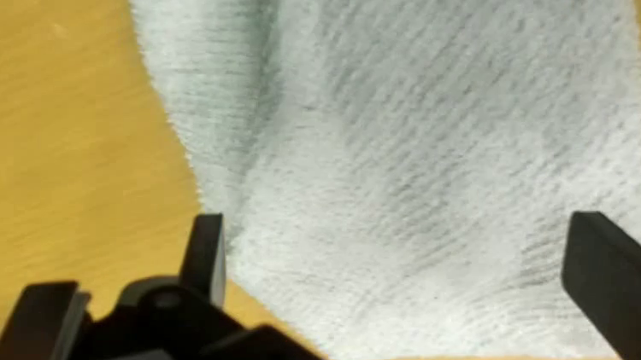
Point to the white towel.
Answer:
(449, 118)

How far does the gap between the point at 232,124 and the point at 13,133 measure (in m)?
0.109

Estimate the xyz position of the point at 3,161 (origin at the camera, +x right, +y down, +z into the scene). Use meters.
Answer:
(-0.154, -0.009, 0.298)

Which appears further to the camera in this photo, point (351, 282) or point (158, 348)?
point (351, 282)

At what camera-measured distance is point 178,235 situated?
308 mm

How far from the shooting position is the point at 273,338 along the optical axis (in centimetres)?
9.4

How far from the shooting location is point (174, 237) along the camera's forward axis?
12.17 inches

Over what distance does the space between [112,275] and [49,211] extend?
4.6cm

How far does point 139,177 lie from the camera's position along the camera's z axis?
0.295 metres

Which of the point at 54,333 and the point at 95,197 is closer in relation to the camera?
the point at 54,333

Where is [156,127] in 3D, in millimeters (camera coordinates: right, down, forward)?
(-75, -24, 282)

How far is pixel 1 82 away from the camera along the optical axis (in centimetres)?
28.0

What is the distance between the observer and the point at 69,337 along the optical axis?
0.100 meters

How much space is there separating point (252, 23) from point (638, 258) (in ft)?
0.576

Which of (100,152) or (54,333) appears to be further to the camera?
(100,152)

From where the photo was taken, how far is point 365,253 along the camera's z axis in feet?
0.812

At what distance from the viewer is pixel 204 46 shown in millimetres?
262

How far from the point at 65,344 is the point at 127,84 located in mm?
194
